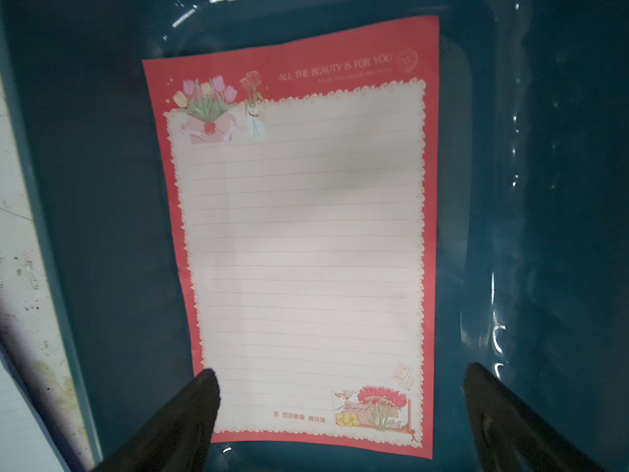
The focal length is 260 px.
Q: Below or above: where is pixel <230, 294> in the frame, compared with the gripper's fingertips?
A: Pixel <230, 294> appears above the gripper's fingertips in the frame.
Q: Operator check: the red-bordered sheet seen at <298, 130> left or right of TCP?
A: Left.
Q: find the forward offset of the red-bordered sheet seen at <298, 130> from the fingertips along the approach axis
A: I'd say 100mm.
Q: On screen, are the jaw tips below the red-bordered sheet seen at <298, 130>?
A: Yes.
